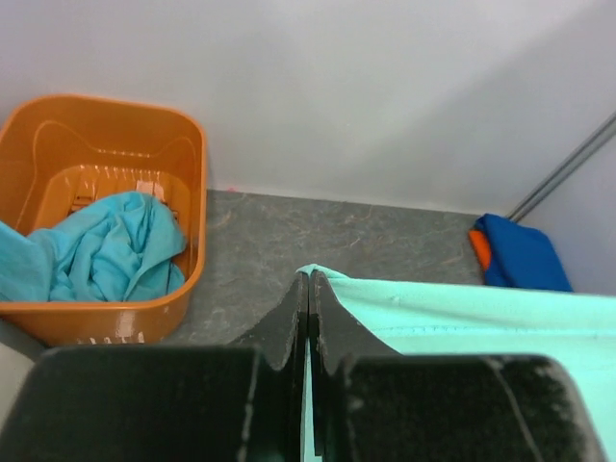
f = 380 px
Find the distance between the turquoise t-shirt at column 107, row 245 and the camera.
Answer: approximately 21.4 inches
